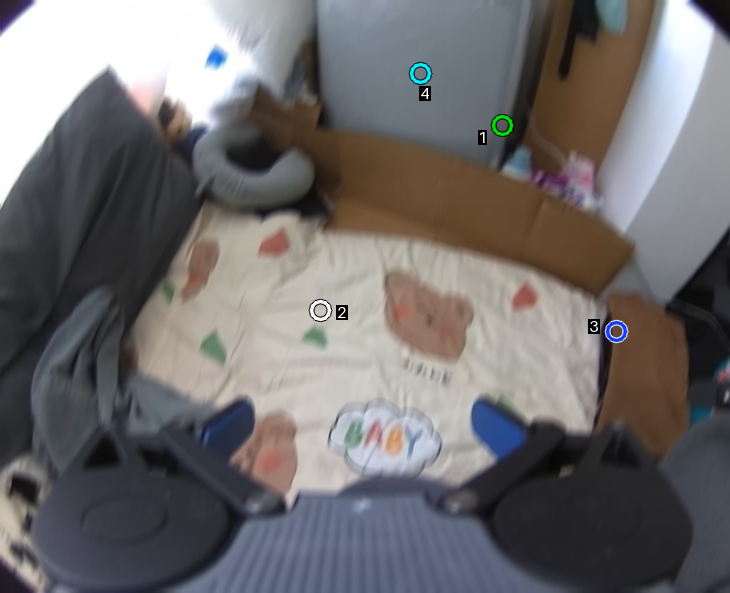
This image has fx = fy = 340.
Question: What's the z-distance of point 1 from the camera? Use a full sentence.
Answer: The distance between the lens and point 1 is 613 millimeters.

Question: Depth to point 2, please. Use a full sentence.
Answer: The photo places point 2 at a depth of 679 millimeters.

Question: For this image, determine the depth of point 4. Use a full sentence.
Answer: Point 4 appears at a camera distance of 562 millimeters.

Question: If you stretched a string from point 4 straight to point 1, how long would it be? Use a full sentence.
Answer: Going straight from point 4 to point 1 covers 214 millimeters.

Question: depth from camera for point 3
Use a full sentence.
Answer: The distance between the lens and point 3 is 534 millimeters.

